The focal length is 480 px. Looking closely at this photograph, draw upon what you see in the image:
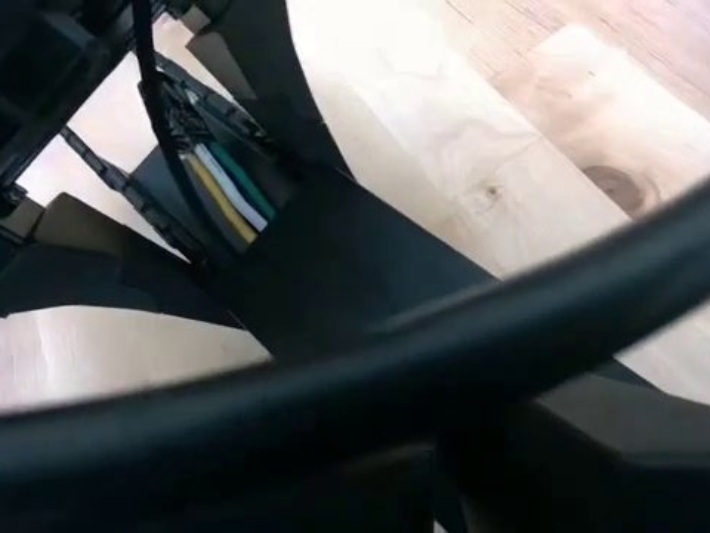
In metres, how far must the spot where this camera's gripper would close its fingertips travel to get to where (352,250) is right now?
0.035

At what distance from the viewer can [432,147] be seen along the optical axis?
164 millimetres

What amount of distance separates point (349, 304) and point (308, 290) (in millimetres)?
12

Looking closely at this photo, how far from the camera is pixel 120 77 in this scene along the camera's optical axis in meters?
0.226

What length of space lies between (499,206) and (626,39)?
0.074 meters

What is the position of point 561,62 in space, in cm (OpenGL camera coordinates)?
(7.1, 7.0, -15.9)

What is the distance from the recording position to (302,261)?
129 mm

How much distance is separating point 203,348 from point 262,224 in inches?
2.24

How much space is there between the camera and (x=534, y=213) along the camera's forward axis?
146mm

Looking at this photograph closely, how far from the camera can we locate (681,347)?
0.399ft

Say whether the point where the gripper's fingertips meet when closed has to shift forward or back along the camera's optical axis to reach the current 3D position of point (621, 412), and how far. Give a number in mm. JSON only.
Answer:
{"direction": "back", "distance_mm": 59}

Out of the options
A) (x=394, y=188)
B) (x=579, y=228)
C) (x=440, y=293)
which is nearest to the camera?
(x=440, y=293)

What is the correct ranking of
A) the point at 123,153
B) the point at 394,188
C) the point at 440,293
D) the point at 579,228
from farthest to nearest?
1. the point at 123,153
2. the point at 394,188
3. the point at 579,228
4. the point at 440,293

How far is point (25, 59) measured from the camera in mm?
98

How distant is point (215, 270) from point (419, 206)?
0.067 m

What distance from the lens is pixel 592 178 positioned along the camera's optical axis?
143 millimetres

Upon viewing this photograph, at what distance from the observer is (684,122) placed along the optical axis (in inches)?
5.51

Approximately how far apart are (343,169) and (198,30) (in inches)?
2.09

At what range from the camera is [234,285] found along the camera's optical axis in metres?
0.134

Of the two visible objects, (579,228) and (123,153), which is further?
(123,153)

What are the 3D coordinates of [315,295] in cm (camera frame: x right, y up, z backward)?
(-1.0, -0.7, -12.5)

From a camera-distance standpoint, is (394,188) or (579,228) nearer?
(579,228)

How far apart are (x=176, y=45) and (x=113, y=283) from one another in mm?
141

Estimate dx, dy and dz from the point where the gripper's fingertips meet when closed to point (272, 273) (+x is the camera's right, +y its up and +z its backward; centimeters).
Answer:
(-4.0, 1.7, -2.3)

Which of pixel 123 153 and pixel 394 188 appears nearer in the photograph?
pixel 394 188

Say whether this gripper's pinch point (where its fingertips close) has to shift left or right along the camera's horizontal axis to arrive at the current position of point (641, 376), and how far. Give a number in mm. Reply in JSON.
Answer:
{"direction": "right", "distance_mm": 58}

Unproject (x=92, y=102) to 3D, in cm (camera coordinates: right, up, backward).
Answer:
(-11.9, 7.5, -22.7)
